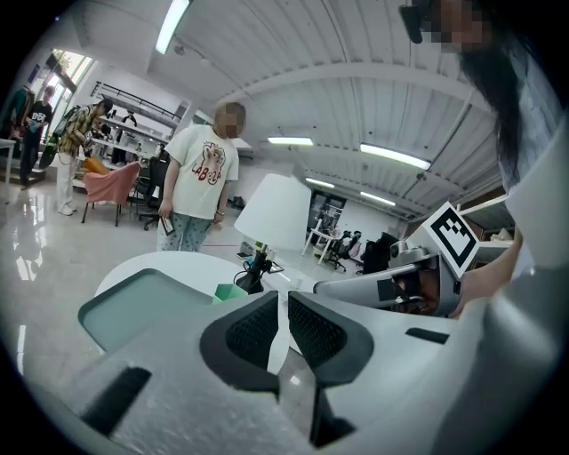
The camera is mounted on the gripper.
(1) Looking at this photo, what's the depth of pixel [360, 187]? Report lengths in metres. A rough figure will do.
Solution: 4.3
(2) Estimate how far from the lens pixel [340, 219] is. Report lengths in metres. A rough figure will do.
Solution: 5.2
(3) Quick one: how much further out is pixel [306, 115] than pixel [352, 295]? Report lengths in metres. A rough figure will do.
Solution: 2.1
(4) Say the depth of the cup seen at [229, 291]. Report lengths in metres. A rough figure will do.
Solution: 0.3
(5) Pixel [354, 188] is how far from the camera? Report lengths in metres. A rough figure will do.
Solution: 4.4
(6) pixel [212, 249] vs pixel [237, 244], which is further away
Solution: pixel [237, 244]
